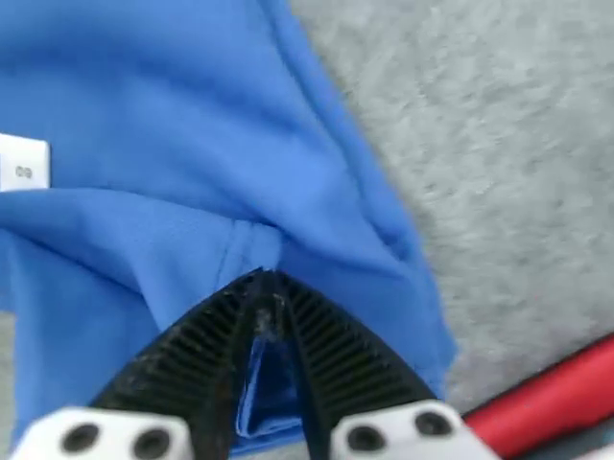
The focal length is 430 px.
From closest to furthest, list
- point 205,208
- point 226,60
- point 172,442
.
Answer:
1. point 172,442
2. point 226,60
3. point 205,208

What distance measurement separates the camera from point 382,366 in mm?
94

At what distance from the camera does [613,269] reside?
17.6 centimetres

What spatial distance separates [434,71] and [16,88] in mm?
137

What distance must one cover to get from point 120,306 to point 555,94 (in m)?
0.171

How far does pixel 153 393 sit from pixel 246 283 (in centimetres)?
4.6

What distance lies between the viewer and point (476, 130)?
15.3 cm

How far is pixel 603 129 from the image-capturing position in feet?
0.506

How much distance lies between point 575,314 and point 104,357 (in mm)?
187

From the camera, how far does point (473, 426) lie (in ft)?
0.637

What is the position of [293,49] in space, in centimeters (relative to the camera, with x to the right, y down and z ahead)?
(-0.3, -5.5, 13.8)

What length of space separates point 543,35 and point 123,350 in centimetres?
17.9

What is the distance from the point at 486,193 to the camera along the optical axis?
0.531ft

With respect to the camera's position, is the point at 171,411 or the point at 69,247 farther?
the point at 69,247

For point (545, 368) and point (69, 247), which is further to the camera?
point (545, 368)

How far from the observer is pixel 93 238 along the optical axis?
15.2 centimetres

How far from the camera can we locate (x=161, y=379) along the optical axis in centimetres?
8.8

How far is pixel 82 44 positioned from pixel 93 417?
10.9cm

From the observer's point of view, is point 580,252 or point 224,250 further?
point 580,252

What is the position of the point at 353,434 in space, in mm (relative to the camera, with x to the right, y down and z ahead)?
(9, 37, 76)

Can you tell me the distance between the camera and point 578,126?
154 mm

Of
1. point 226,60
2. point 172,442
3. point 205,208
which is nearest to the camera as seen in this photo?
point 172,442

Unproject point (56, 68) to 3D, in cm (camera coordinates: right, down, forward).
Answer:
(-7.6, -4.8, 13.6)
